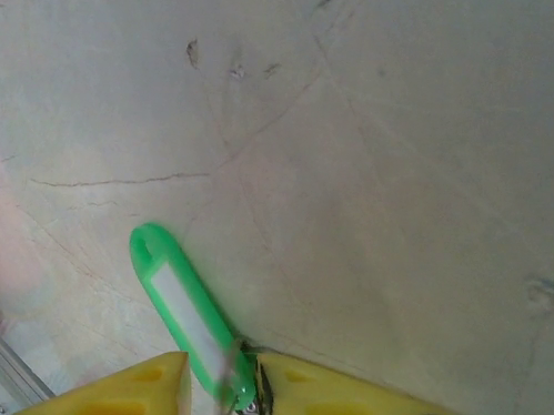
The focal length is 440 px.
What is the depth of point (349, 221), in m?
0.066
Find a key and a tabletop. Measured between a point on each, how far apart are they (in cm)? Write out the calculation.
Key: pixel (187, 303), depth ≈ 9.8 cm
Tabletop: pixel (366, 109), depth ≈ 5.7 cm
Gap in the image plane ≈ 4.3 cm
Depth gap = 9.8 - 5.7 = 4.1 cm
Distance = √(gap in the image plane² + depth gap²) = √(4.3² + 4.1²) = 5.9 cm
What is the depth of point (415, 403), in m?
0.067
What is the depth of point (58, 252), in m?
0.157
